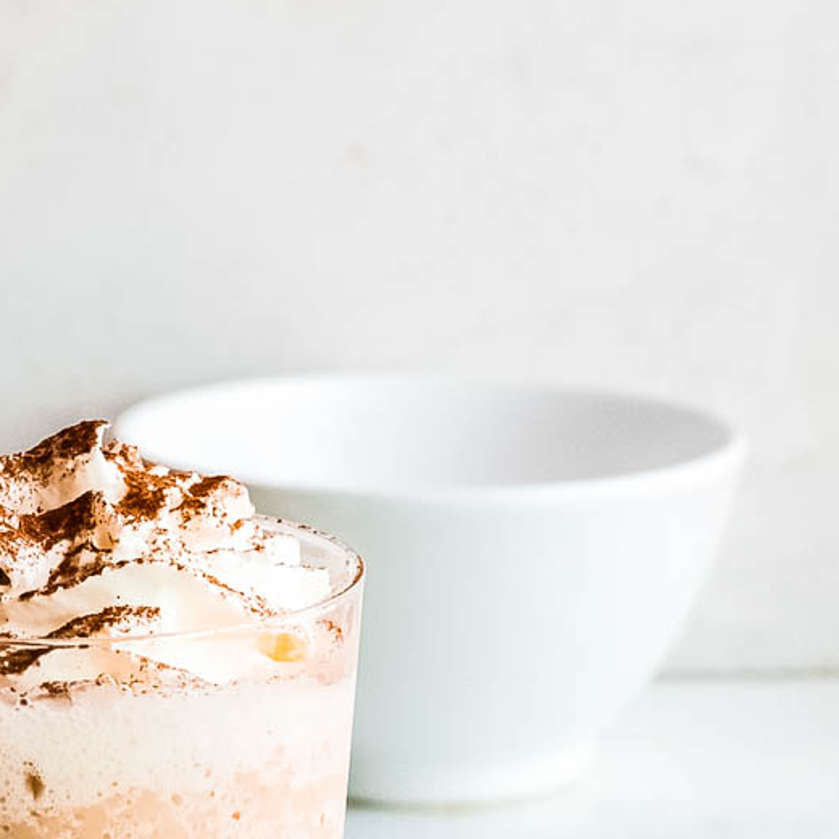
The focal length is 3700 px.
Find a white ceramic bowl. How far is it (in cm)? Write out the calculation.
Location: (476, 555)
Edge pixels: (157, 396), (665, 652)
Size in the image = sqrt((665 - 157)**2 + (652 - 396)**2) = 569 px
Physical size ~ 12.9 cm
Distance from the camera = focal length * physical size / size in the image = 3700 * 12.9 / 569 = 83.9 cm
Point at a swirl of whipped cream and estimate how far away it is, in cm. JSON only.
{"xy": [102, 570], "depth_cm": 51.4}
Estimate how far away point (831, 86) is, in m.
0.942
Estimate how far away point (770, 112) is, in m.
0.943
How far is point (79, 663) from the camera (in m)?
0.503
